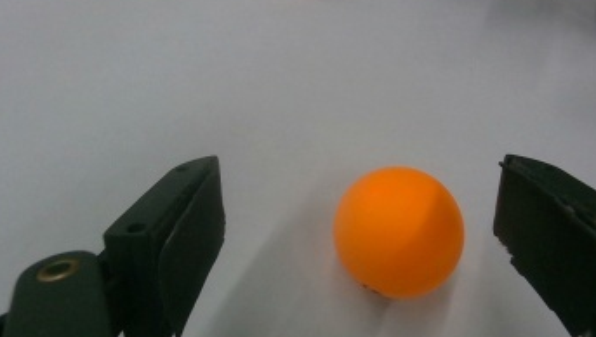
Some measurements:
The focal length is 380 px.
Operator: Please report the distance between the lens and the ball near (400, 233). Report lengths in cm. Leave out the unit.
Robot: 10.4
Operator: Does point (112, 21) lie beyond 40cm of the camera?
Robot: No.
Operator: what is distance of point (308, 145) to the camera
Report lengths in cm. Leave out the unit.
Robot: 16.8
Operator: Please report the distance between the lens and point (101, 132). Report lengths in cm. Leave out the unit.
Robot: 16.4
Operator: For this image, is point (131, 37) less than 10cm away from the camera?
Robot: No.
